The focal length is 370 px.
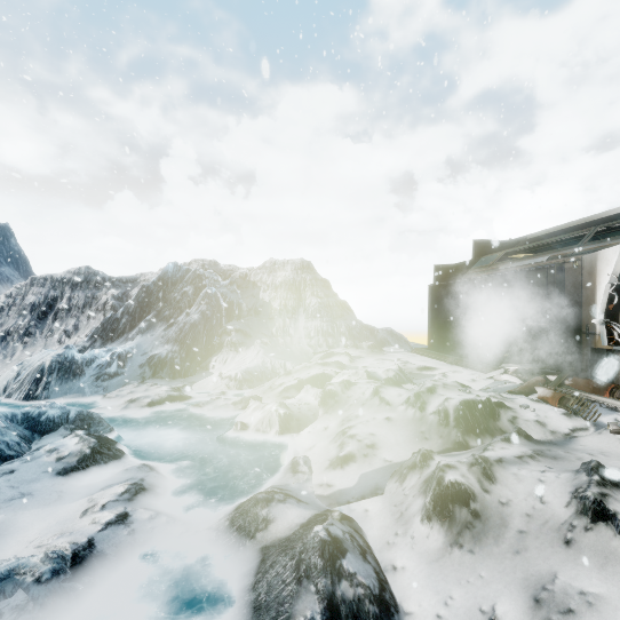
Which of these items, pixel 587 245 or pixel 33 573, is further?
pixel 587 245

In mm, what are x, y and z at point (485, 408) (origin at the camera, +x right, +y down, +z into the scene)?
(2929, 1652, 5899)

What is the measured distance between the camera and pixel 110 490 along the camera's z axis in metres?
5.50

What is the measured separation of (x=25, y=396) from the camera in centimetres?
1142

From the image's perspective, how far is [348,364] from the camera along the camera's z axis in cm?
1253

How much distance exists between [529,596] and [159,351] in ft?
47.2

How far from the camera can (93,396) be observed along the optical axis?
1190cm

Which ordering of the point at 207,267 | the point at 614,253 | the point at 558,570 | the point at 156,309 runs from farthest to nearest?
the point at 207,267 > the point at 156,309 > the point at 614,253 > the point at 558,570

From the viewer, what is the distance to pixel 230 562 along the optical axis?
4.09m

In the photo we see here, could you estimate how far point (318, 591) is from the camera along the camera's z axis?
3061mm

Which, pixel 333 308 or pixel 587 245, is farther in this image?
pixel 333 308

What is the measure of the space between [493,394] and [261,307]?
13799mm

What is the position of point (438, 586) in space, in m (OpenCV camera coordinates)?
(1.18, 2.53, 3.26)

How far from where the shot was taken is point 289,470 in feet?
20.0

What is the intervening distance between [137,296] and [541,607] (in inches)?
729

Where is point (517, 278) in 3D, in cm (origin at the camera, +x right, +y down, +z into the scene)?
(572, -85, 972)

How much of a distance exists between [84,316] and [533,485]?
2153cm

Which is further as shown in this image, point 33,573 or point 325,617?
point 33,573

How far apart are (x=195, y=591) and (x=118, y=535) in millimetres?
1231

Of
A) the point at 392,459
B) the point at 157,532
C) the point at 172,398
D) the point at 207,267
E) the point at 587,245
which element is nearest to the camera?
the point at 157,532

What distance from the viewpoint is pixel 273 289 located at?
63.9ft

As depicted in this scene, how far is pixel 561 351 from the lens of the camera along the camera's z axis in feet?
27.6

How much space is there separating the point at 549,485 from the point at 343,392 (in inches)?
205
